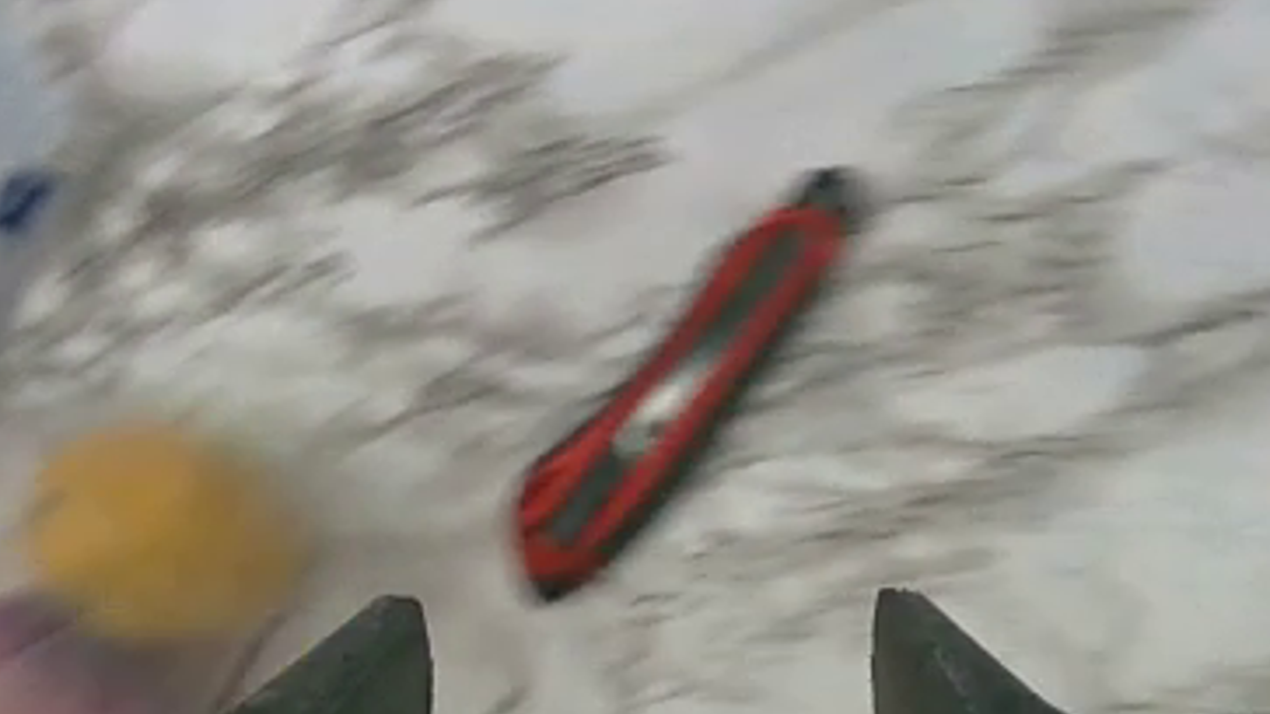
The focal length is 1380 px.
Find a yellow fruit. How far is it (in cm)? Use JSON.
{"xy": [159, 537], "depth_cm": 40.6}
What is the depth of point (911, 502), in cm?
41.0
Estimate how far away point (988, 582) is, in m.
0.400
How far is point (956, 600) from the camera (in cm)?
40.2
